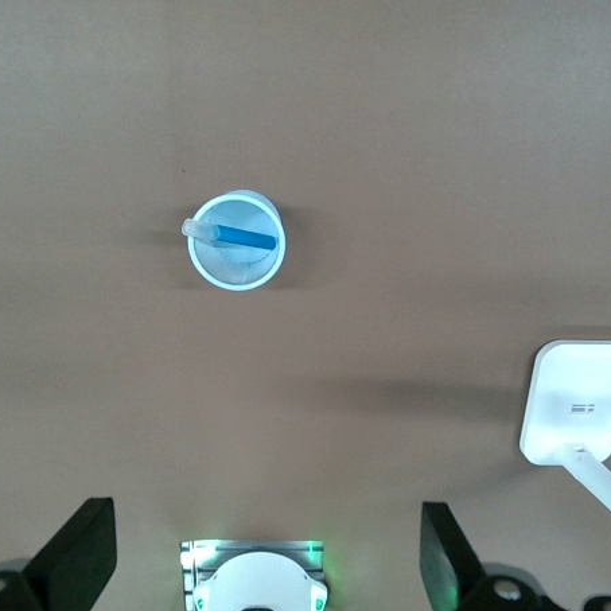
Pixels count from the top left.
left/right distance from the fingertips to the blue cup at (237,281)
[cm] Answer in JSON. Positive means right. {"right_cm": -5.5}
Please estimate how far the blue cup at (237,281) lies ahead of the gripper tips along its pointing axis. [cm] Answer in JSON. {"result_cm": 36.2}
